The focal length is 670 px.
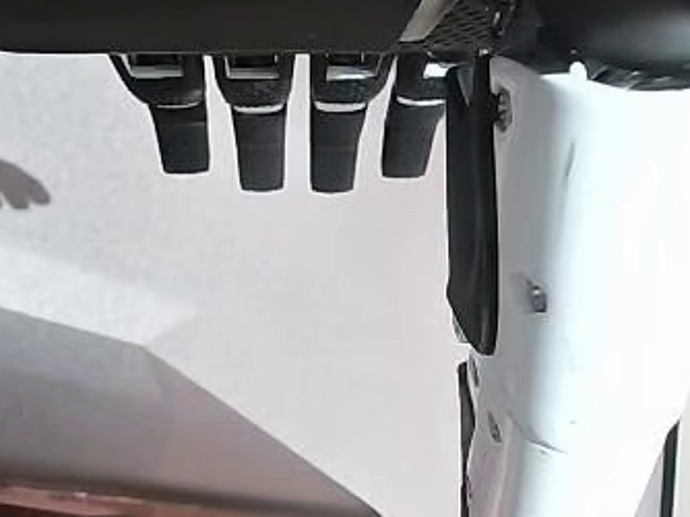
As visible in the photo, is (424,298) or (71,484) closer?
(71,484)

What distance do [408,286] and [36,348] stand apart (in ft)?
1.619

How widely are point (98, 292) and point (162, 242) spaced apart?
71 millimetres

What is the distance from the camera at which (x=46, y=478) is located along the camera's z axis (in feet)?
0.715

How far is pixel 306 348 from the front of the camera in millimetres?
707

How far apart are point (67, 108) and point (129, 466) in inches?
13.81

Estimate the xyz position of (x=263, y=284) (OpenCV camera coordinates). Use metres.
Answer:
(-0.082, 0.026, 0.664)

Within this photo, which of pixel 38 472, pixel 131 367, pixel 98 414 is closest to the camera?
pixel 38 472

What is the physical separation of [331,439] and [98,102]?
1.394ft

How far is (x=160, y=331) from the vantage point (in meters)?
0.583

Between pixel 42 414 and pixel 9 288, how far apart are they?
25.2 centimetres

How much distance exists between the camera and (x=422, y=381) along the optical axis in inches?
33.10

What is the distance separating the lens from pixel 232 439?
364 mm

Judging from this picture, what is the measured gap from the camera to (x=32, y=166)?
49.9 centimetres

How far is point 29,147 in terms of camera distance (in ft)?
1.630

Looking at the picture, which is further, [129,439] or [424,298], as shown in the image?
[424,298]

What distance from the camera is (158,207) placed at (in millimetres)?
578

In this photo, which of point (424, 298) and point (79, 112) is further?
point (424, 298)

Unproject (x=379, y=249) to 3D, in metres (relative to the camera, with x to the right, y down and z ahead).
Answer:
(0.038, -0.011, 0.778)

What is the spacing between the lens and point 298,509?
301mm

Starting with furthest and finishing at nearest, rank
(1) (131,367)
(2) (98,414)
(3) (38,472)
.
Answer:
(1) (131,367), (2) (98,414), (3) (38,472)

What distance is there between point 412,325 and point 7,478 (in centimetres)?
64.5

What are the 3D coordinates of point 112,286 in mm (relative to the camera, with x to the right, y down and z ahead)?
(-195, 23, 550)
